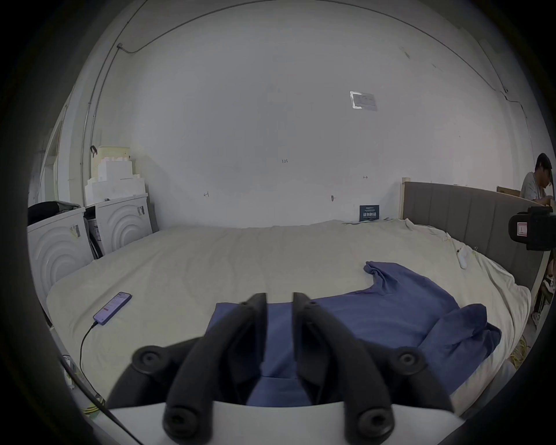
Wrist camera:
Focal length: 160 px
<question>i need the depth for the spot at x=358, y=335
Use centimeters.</question>
<answer>26.3cm</answer>
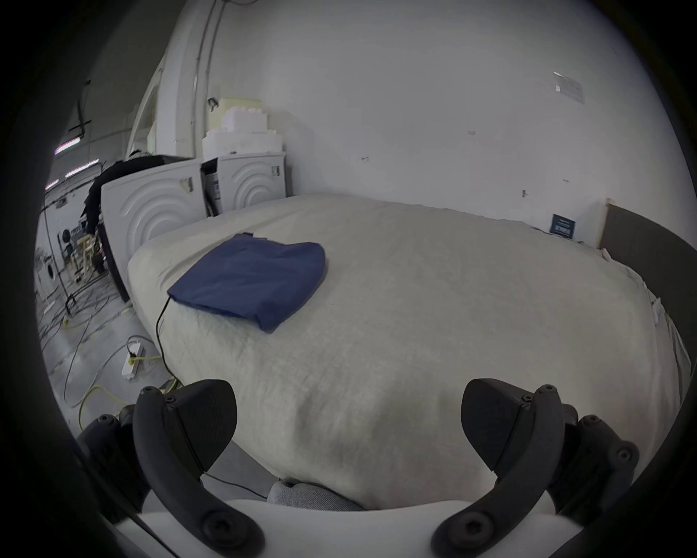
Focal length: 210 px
<question>i need the depth for the spot at x=235, y=172
Use centimeters.</question>
<answer>98.3cm</answer>
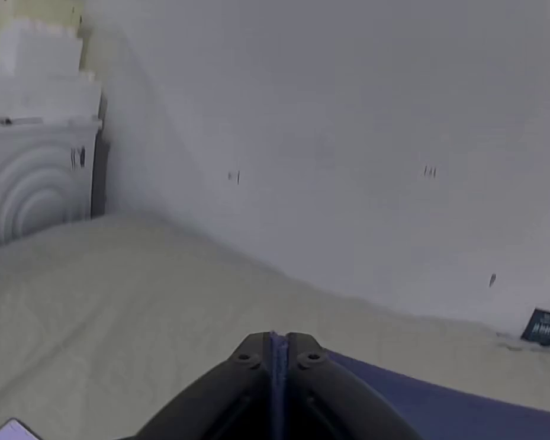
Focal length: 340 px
<question>i need the depth for the spot at x=421, y=246
Use centimeters.</question>
<answer>104.0cm</answer>
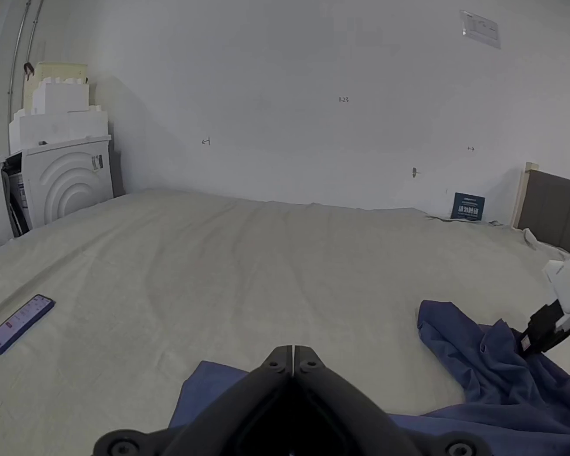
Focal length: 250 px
<question>i need the depth for the spot at x=481, y=178
Use centimeters.</question>
<answer>90.8cm</answer>
